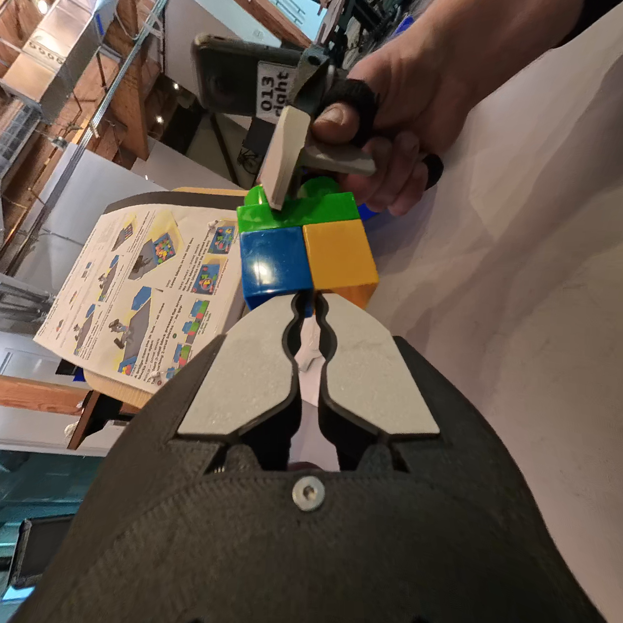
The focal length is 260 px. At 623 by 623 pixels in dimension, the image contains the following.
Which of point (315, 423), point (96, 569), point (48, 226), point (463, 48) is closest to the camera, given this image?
point (96, 569)

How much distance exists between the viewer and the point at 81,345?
0.399m

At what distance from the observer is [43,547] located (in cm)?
82.8

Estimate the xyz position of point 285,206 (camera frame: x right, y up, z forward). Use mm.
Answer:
(-14, 55, 137)

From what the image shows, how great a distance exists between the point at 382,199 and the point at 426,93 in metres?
0.072

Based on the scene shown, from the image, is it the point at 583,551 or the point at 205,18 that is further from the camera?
the point at 205,18

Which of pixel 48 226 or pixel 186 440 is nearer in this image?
pixel 186 440

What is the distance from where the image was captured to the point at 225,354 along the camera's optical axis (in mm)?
86

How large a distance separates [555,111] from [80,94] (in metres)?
5.885

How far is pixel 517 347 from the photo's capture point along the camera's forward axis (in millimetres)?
201

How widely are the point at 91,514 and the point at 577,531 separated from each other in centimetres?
23.0

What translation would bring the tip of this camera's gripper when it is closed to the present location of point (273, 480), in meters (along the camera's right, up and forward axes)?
(-0.007, -0.043, -0.092)

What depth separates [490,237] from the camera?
0.825 feet

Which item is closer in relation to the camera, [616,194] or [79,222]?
[616,194]

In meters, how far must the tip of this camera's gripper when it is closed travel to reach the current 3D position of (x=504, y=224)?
0.218

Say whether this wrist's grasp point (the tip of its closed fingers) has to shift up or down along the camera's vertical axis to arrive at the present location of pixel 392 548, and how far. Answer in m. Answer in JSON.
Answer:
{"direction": "down", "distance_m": 0.049}

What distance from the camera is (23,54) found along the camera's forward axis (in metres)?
2.313

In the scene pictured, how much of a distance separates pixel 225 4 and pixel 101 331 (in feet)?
24.702

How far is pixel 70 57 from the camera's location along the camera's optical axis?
97.93 inches

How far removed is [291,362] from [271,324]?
2.1 cm

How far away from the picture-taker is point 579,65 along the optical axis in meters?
0.234

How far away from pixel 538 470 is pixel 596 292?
0.402 feet

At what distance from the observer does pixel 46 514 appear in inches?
144.15

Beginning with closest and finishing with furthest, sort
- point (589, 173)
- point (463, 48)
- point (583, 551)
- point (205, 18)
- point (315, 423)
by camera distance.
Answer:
point (583, 551) → point (463, 48) → point (589, 173) → point (315, 423) → point (205, 18)

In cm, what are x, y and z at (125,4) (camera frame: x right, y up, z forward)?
(-250.7, 413.7, 352.1)

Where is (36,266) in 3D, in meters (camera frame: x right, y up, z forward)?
(-3.657, 0.593, 3.472)

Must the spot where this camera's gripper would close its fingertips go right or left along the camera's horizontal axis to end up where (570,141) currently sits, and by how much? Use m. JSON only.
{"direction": "right", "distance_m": 0.216}
